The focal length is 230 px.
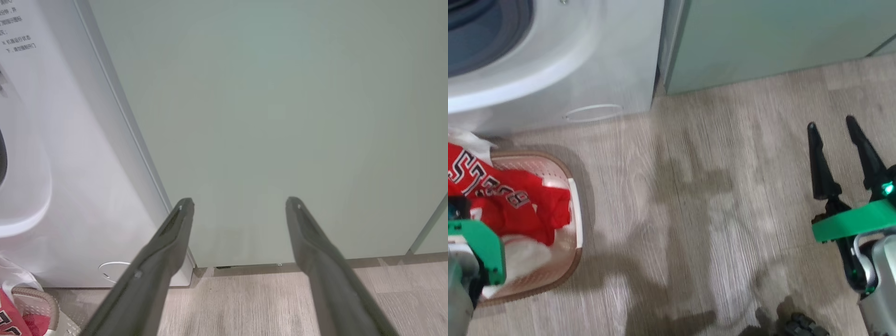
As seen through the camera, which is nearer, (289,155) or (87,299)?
(289,155)

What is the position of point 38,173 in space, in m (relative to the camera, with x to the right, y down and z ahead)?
(-0.259, 0.008, 0.329)

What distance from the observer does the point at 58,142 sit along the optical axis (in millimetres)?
276

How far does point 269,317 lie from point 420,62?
489 millimetres

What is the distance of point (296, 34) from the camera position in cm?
21.1

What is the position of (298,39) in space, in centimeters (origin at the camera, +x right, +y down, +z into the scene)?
(6.8, -11.8, 21.3)

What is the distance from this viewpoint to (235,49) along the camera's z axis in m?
0.222

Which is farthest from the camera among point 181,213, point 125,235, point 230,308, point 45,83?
point 230,308

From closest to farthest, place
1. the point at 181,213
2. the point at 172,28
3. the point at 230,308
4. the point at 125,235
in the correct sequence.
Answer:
the point at 181,213
the point at 172,28
the point at 125,235
the point at 230,308

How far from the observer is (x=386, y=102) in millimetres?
243

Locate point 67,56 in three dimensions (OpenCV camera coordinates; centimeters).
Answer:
(-14.5, -10.3, 22.5)

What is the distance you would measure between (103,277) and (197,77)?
1.546 feet

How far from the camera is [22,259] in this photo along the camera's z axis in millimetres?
456

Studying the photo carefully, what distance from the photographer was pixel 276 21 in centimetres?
20.7

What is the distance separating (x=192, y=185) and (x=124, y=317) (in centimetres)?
27.1

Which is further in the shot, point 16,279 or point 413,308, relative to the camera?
point 16,279

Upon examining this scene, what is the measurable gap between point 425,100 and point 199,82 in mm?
246

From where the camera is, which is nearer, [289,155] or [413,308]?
[289,155]

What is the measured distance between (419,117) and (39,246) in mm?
624

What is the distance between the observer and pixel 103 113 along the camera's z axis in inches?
10.32

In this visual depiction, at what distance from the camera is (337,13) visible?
199 mm

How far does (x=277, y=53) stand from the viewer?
22.2 centimetres

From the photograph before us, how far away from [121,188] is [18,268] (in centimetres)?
38.5
